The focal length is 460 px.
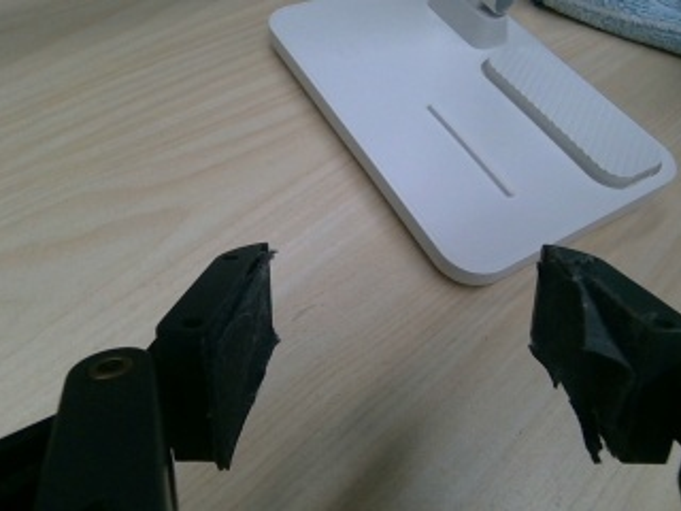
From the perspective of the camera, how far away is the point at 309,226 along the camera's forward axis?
17.3 cm

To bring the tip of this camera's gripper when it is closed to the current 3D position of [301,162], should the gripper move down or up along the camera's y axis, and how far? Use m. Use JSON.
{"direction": "up", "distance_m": 0.045}

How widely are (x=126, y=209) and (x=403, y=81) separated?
0.414 feet

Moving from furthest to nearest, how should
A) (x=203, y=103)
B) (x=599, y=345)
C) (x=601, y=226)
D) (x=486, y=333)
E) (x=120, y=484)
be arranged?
(x=203, y=103)
(x=601, y=226)
(x=486, y=333)
(x=599, y=345)
(x=120, y=484)

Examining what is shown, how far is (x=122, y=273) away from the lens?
0.155 metres

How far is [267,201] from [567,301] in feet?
0.401

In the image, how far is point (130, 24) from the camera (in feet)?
0.754

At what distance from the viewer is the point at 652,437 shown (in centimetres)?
6.6

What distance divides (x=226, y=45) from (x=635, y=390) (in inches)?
8.91

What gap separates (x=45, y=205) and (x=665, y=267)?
235 millimetres

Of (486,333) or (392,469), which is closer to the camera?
(392,469)

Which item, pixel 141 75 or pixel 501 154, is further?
pixel 141 75

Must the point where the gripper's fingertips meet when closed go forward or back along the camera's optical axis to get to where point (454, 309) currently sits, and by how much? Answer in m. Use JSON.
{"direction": "forward", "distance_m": 0.046}

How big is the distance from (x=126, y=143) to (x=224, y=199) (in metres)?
0.048

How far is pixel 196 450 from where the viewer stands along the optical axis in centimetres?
6.7

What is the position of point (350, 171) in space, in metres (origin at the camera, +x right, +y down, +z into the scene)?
(0.004, -0.035, 0.190)

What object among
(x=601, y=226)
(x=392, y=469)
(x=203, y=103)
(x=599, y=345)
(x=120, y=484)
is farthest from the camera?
(x=203, y=103)

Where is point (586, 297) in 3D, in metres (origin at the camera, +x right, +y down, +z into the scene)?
(0.042, 0.007, 0.076)

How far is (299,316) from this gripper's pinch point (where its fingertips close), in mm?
51

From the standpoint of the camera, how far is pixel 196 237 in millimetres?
166

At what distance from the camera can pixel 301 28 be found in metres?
0.220

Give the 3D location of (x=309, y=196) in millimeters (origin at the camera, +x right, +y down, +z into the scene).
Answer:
(-12, -23, 181)

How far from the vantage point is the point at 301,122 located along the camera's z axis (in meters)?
0.203

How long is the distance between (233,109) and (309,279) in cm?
9.1

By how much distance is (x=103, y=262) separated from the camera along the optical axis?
15.7cm

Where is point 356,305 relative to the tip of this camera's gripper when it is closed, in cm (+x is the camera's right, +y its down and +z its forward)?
(-1.0, 0.9, 4.4)

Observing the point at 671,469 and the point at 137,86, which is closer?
the point at 671,469
